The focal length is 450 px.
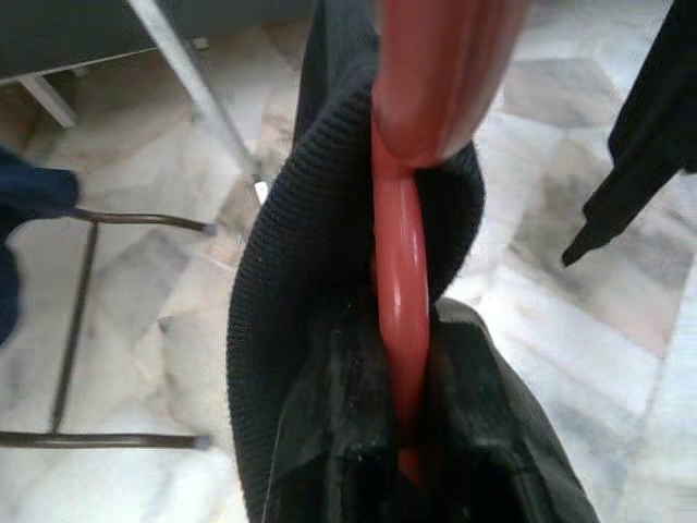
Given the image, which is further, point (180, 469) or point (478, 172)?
point (180, 469)

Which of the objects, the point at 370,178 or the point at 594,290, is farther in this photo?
the point at 594,290

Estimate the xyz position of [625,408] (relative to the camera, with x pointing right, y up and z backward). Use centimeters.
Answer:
(43.4, -23.9, -71.2)

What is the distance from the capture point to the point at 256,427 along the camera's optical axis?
103 millimetres

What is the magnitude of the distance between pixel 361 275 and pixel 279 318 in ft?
0.065

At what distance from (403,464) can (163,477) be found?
32.39 inches

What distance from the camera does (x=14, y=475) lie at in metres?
0.780

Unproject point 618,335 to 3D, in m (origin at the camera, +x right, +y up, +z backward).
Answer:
(0.460, -0.132, -0.777)

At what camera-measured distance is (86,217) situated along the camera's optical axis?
33.80 inches

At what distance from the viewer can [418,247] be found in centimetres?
6.8

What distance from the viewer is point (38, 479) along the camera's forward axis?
0.771 metres

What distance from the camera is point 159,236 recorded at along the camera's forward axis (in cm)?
101.1

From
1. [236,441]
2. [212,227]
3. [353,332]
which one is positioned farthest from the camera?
[212,227]

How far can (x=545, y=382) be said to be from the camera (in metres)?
0.748

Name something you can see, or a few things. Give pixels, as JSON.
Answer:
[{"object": "red hanger", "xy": [401, 240]}]

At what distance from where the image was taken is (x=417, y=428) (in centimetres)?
7.0

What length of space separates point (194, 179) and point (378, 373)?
1.135 m

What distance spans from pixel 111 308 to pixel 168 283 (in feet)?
0.414
